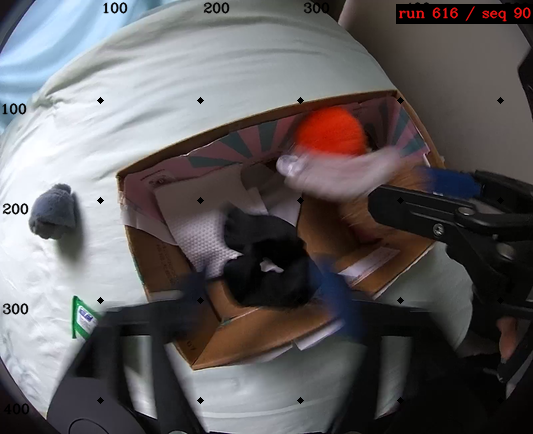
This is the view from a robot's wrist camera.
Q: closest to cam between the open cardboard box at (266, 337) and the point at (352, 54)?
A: open cardboard box at (266, 337)
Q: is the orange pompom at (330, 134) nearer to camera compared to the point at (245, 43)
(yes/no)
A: yes
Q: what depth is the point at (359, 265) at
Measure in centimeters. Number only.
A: 18.0
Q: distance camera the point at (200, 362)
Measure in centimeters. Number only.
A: 11.6
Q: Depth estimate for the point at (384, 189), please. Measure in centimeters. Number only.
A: 8.6
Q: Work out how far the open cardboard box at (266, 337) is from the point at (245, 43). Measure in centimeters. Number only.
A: 44.3
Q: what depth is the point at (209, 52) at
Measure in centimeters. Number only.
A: 28.8
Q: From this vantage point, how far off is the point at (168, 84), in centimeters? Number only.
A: 26.8
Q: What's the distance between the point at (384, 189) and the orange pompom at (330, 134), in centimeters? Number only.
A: 9.5
